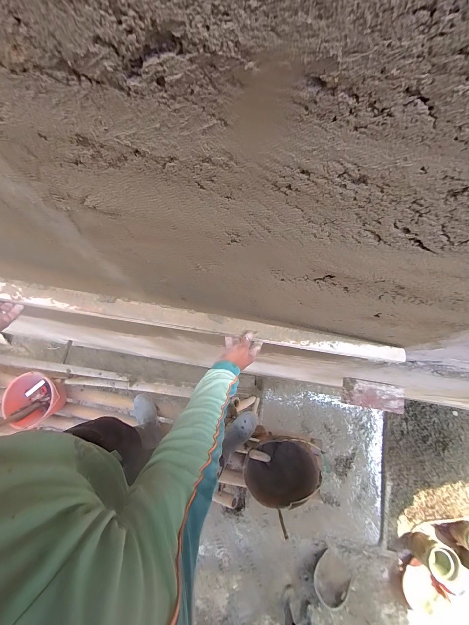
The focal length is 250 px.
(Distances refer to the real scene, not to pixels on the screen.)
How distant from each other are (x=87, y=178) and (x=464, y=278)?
0.468 m

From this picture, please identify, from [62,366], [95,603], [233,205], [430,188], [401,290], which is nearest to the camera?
[95,603]

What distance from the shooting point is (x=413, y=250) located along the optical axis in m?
0.295

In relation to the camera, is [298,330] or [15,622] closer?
[15,622]

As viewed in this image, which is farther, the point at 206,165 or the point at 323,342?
the point at 323,342

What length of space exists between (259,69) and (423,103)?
4.01 inches

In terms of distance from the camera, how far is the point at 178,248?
1.240ft

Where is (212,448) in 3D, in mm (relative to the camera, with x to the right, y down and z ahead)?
(-36, 223, 418)

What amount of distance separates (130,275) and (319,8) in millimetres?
494

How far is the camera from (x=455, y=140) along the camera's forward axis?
17.1 cm

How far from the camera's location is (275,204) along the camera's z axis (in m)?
0.257

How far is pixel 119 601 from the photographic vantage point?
15.6 cm

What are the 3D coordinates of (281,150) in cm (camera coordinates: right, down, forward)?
(3.7, -12.7, 19.9)

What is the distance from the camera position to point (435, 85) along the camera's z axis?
145 mm

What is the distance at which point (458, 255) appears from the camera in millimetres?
289

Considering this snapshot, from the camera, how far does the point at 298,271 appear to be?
39.4 cm

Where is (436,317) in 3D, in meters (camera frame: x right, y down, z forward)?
(0.388, 0.010, 0.487)

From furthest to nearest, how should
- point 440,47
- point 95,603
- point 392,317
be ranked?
point 392,317
point 95,603
point 440,47

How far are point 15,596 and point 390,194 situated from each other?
14.73 inches

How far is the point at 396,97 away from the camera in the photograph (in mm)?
154

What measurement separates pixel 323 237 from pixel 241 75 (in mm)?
183

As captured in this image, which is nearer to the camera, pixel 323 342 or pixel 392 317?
pixel 392 317

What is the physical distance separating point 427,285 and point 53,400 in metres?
1.445
